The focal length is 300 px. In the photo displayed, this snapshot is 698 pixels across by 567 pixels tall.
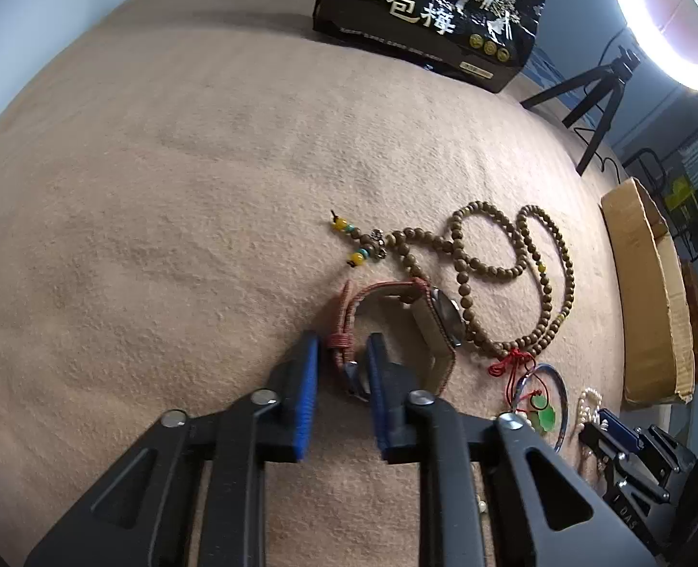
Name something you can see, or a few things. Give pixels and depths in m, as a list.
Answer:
- wristwatch (402,327): 0.139 m

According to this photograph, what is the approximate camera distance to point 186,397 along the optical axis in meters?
0.10

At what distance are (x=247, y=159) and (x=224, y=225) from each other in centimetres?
4.3

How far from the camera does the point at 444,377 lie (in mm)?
125

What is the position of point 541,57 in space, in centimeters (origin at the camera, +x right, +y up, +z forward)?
(70.4, 78.7, 64.8)

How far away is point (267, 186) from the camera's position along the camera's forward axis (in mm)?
143

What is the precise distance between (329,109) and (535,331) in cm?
19.9

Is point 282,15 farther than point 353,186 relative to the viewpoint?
Yes

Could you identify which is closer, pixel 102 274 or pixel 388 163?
pixel 102 274

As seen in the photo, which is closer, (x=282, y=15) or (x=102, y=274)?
(x=102, y=274)

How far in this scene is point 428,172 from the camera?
0.593ft

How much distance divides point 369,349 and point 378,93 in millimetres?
195

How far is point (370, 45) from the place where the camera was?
8.78 inches

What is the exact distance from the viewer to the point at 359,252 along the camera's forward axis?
13.6 centimetres

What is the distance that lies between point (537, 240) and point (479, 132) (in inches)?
4.29

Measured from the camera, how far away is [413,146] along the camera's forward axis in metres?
0.19

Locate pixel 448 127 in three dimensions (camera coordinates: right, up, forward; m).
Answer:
(0.083, 0.126, 0.209)

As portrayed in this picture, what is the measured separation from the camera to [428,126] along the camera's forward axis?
0.658ft
